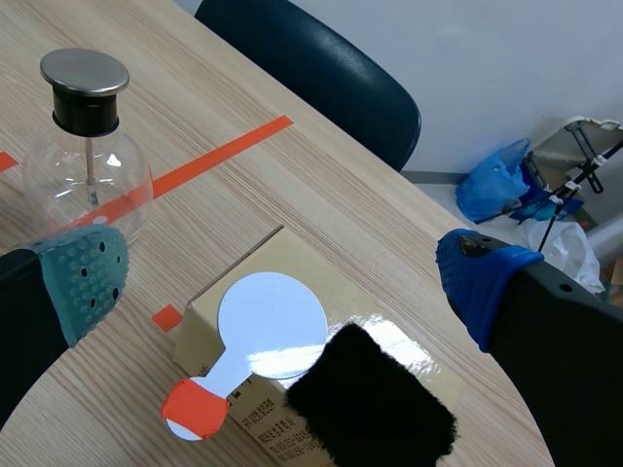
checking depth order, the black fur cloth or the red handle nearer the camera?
red handle

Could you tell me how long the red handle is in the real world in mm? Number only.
31

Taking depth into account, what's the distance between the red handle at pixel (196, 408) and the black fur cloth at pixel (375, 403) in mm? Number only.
100

